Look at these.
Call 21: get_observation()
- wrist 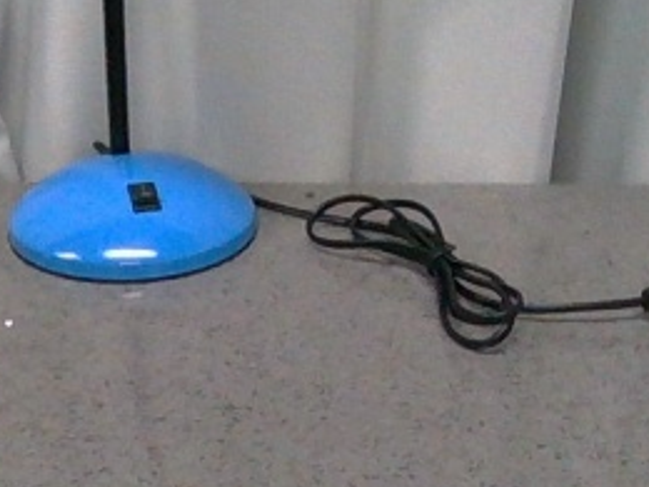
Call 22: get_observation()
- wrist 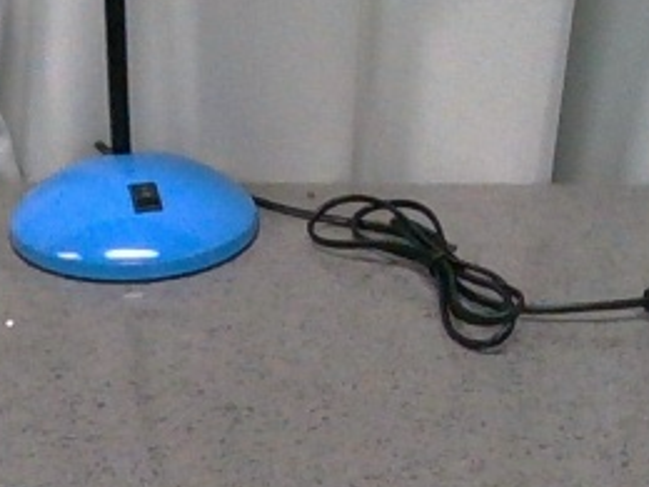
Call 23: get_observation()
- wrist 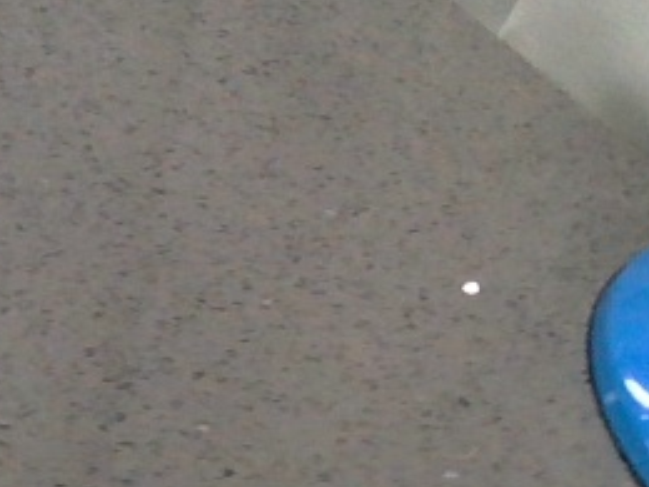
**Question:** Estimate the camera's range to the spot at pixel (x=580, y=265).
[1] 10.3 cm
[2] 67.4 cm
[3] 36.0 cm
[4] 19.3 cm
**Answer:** [3]

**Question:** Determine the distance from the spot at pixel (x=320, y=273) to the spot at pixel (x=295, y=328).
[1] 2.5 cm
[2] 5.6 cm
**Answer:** [1]

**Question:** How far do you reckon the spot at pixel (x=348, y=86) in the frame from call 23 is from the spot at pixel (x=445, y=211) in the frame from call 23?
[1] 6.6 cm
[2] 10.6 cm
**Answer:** [1]

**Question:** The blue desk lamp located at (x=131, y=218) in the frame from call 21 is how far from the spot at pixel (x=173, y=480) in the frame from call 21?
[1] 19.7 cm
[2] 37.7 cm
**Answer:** [1]

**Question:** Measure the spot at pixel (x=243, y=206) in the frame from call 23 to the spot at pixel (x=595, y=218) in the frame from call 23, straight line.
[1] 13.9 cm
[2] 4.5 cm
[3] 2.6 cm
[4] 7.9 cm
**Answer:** [1]

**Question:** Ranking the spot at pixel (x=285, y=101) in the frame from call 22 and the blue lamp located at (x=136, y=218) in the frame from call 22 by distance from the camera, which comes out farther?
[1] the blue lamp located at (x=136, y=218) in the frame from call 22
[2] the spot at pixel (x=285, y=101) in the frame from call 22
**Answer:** [2]

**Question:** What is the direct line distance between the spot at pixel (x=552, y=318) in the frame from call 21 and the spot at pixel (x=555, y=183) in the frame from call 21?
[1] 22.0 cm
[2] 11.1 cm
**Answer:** [1]

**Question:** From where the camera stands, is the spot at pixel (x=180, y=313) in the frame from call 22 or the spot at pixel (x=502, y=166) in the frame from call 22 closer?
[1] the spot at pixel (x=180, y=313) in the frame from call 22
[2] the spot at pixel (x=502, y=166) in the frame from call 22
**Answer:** [1]

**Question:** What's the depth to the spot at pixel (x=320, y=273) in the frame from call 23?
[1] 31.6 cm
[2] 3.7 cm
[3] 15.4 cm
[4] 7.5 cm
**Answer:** [1]

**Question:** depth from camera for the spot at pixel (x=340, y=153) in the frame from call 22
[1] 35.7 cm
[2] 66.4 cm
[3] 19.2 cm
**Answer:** [2]

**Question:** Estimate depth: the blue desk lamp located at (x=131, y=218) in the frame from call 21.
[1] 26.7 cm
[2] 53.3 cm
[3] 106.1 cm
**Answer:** [2]

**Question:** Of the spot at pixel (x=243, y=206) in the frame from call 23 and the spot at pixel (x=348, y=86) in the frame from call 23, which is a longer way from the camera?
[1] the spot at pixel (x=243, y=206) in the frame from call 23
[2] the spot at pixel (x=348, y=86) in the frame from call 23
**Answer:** [2]

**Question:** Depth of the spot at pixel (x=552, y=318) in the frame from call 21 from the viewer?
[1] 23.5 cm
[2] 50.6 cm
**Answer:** [2]

